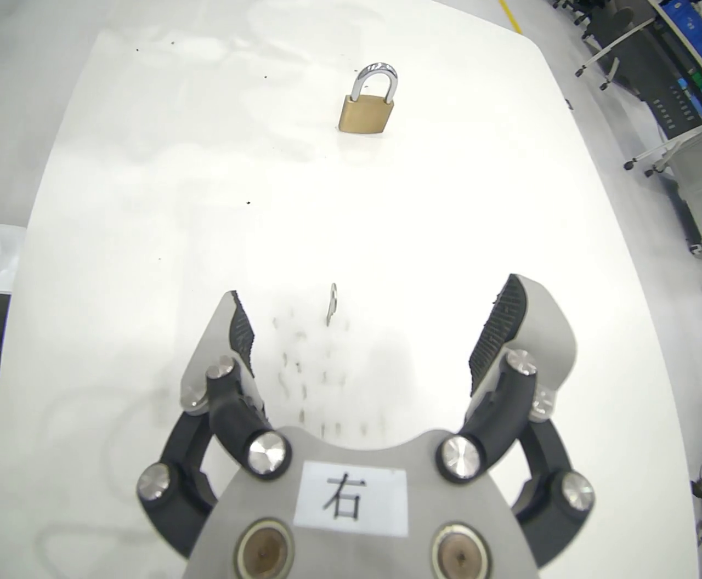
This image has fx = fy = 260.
The padlock at column 367, row 107 lies at roughly 22.6 cm from the camera.
Point column 138, row 204 lies at roughly 17.7 cm from the camera.
Point column 476, row 126 lies at roughly 30.5 cm from the camera.
The small thin silver key at column 332, row 304 lies at roughly 19.1 cm from the camera.
Point column 519, row 219 lies at roughly 27.7 cm from the camera.
Point column 456, row 169 lies at roughly 27.2 cm from the camera.
